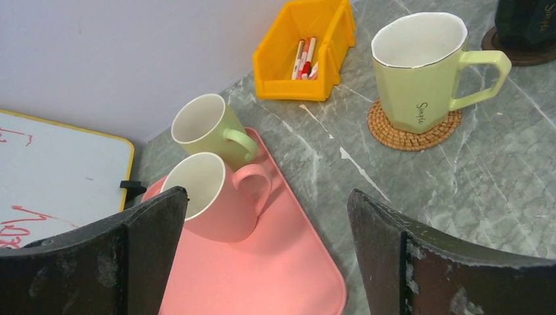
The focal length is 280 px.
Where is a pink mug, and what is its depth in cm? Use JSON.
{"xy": [223, 213], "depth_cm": 28.9}
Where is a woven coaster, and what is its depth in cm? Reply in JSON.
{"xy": [398, 139], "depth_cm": 34.4}
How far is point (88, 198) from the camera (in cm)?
42.9
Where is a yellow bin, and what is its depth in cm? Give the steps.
Pixel: (319, 19)
Edges: (256, 50), (347, 50)
Size in pixels = 347 - 256 = 91 px
Physical size: about 14.7 cm
Distance from the camera = focal length * physical size / size in pixels = 280 * 14.7 / 91 = 45.2 cm
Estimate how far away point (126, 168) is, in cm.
49.5
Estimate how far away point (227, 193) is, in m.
0.29
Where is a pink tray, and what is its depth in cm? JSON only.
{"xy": [269, 275], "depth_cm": 31.9}
